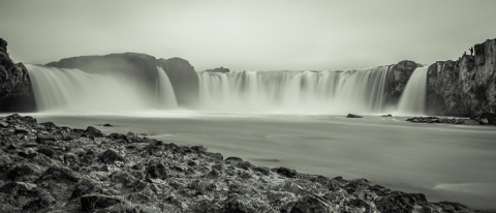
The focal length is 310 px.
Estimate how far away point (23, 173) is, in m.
3.28
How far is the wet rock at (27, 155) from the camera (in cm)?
419.1
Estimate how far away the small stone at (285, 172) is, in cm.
501.6
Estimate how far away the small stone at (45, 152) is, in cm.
456.2
